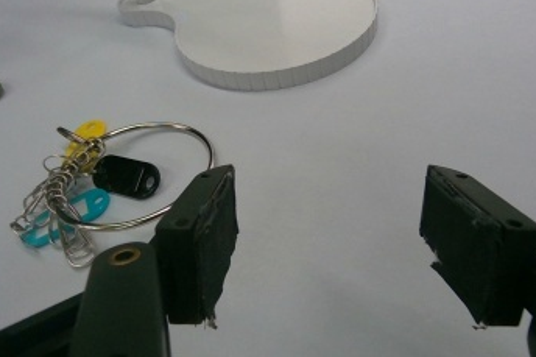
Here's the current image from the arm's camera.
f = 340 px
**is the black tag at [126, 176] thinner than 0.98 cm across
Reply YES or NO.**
NO.

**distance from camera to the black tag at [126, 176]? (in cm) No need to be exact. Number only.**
19

